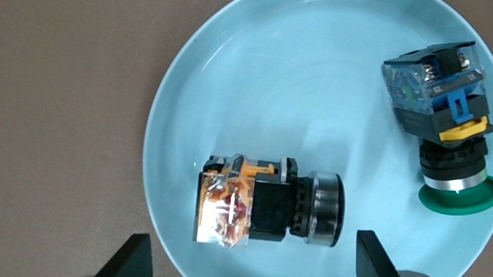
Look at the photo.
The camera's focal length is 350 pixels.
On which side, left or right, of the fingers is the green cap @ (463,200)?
right
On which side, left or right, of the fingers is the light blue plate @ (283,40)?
right
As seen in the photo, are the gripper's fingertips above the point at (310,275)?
yes
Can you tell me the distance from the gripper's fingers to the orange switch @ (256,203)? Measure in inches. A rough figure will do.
about 1 inch
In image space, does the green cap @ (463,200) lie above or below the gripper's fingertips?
above
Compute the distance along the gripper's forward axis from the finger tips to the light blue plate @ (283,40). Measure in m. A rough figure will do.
about 0.02 metres
